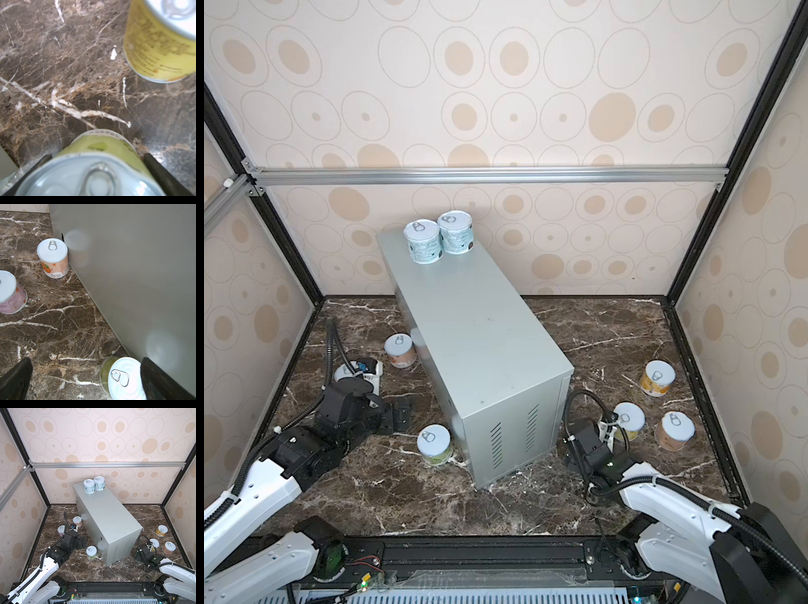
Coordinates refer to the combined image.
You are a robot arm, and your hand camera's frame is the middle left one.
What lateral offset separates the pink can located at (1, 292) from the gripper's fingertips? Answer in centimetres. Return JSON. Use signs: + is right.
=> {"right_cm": -16.9}
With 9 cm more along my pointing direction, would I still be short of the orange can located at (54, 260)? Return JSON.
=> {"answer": true}
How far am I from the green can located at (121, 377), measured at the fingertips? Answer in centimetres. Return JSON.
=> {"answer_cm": 13.3}
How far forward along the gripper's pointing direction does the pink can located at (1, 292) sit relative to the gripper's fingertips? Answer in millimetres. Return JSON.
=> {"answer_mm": 150}
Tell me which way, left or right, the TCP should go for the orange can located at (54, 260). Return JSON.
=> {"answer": "left"}
